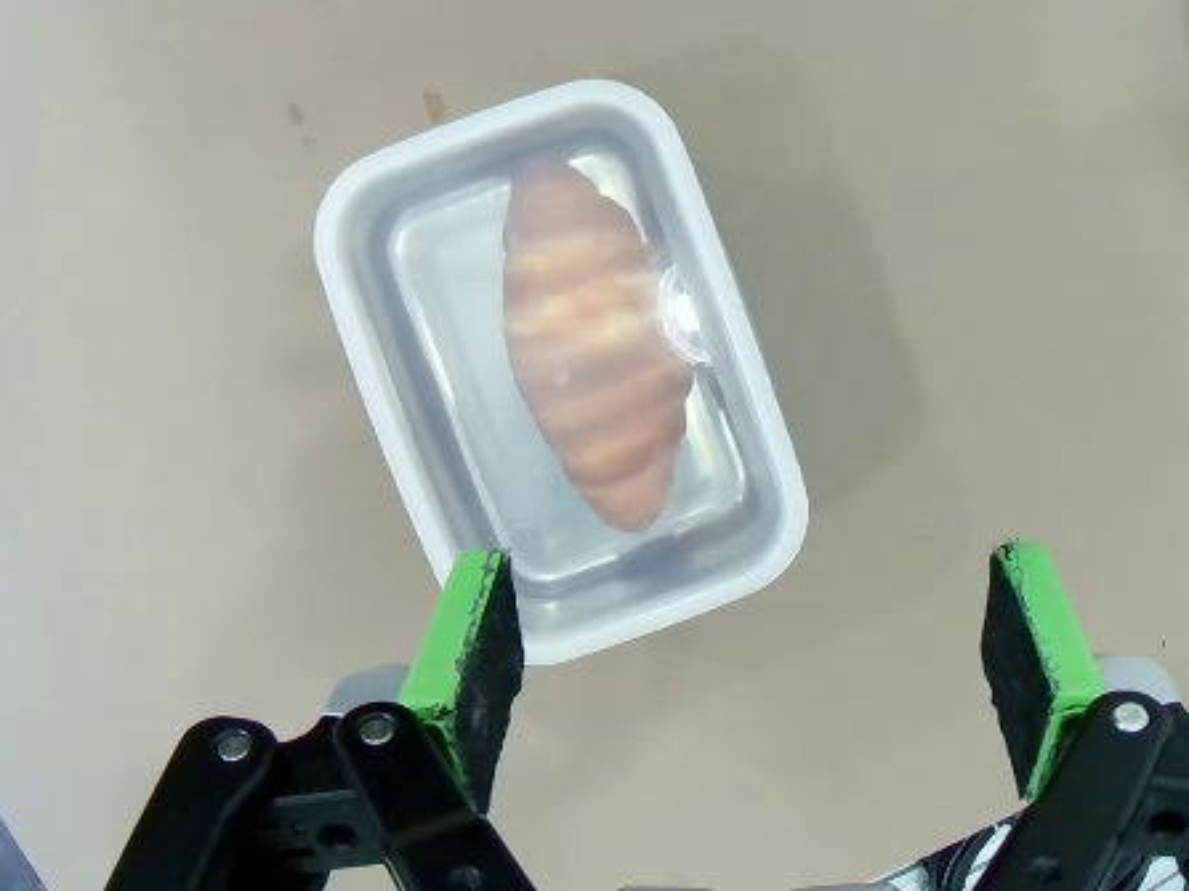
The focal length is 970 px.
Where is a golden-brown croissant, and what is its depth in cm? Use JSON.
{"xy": [599, 373], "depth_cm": 34.6}
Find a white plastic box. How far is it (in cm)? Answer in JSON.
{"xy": [410, 243], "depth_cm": 37.1}
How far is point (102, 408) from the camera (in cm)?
35.5
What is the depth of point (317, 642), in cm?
37.1
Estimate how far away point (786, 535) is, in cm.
35.6
